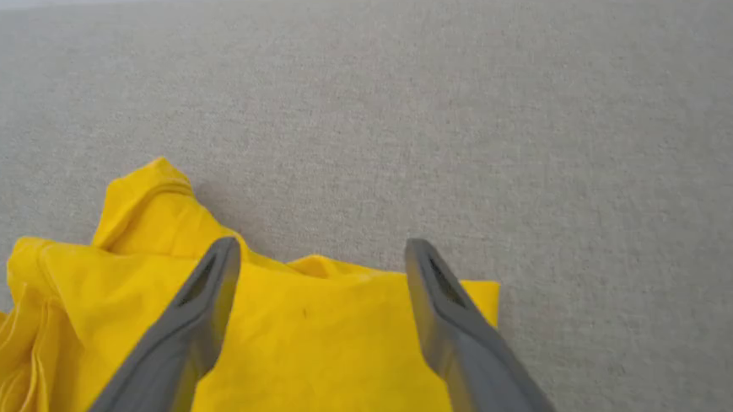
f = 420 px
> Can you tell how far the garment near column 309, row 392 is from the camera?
15.2 centimetres.
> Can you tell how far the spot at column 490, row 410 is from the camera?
6.7 centimetres.
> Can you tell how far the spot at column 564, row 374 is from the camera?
18.4 centimetres.
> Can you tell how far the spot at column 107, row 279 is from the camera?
16.6 centimetres.
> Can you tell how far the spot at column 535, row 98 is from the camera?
27.5 centimetres.
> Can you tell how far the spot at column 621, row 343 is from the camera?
19.0 centimetres.
